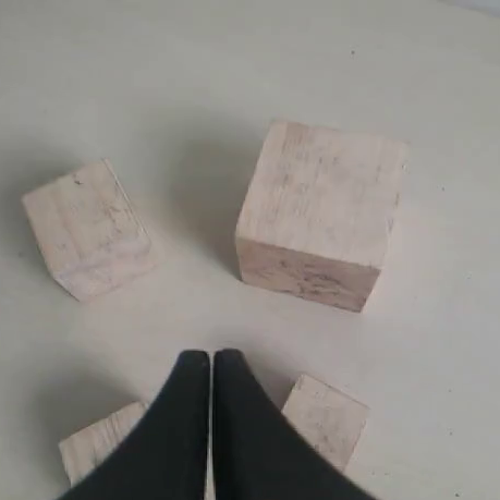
From the hand camera, give the smallest cube located at 329,421's vertical offset from the gripper centerline. Measure in cm. Count down as positive.
Answer:
+11.0
For alignment with the largest cube located at 324,211, what lateral step should the arm take? Measure in cm. Positive means right.
Answer:
+6.0
Going 30 centimetres along the direction the fingers point: short of the second-largest cube located at 88,229 still? Yes or no?
Answer:
No
Along the viewing direction, how far away is the smallest cube located at 329,421? Measure in cm.
Answer:
27.5
How much lateral travel brings the tool tip in line with the second-largest cube located at 88,229? Measure in cm. Count right as positive.
Answer:
-6.8
